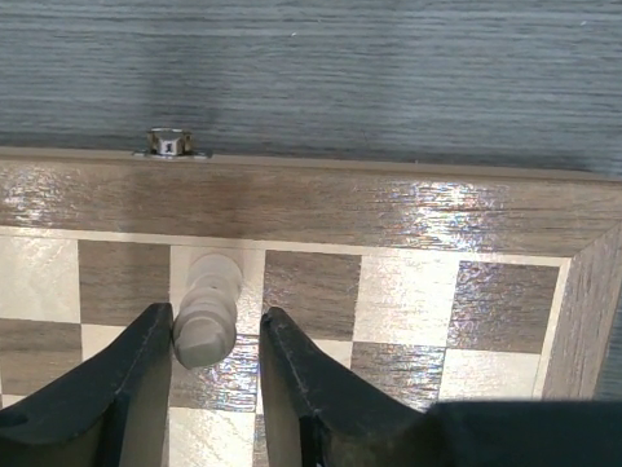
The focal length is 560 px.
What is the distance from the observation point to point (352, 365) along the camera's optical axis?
0.627ft

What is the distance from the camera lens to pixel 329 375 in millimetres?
94

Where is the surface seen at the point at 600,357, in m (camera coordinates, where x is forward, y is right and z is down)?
(0.196, 0.093, 0.041)

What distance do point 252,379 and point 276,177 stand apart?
0.229 feet

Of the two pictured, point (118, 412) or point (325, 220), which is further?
point (325, 220)

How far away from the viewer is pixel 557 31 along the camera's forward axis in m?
0.194

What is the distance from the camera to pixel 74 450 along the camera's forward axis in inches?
1.99

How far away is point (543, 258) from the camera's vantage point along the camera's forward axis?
186mm

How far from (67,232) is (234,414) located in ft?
0.279

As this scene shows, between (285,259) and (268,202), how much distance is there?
0.76 inches

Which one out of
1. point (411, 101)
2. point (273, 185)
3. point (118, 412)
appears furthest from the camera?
point (411, 101)

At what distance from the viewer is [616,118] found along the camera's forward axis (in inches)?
7.96

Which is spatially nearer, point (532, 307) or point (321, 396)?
point (321, 396)

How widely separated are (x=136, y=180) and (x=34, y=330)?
0.213 feet

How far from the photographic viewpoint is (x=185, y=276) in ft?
0.586

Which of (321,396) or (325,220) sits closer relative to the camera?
(321,396)

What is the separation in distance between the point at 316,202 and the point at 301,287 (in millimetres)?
28

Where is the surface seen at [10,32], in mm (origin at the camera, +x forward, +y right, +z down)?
(178, -102, -68)

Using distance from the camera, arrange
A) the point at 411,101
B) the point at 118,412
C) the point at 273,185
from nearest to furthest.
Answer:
the point at 118,412 → the point at 273,185 → the point at 411,101

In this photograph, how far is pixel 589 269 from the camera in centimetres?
18.8

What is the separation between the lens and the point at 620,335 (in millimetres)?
223

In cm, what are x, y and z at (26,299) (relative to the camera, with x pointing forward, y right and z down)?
(17.6, -9.6, 2.2)

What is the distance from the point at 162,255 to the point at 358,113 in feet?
0.267
